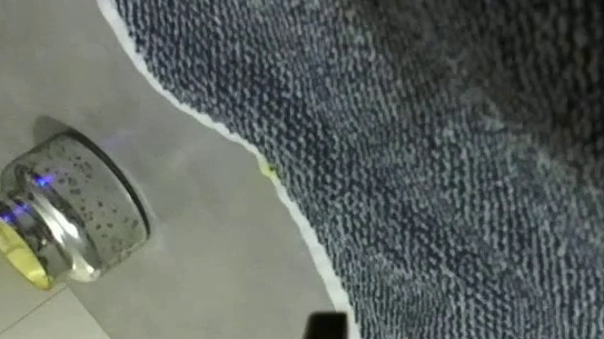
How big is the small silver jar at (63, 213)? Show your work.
Physical size ≈ 8.3 cm
Opposite edges: (4, 256), (121, 172)
Size in pixels = √((121 - 4)² + (256 - 172)²) = 144 px
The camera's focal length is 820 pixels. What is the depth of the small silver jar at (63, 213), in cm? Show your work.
Depth = focal length · physical size / size in pixels = 820 · 8.3 / 144 = 47.3 cm
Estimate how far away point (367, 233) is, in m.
0.276
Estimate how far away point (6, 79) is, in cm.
48.7
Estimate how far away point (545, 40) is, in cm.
17.1
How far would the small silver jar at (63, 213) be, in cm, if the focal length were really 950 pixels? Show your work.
Depth = focal length · physical size / size in pixels = 950 · 8.3 / 144 = 54.8 cm
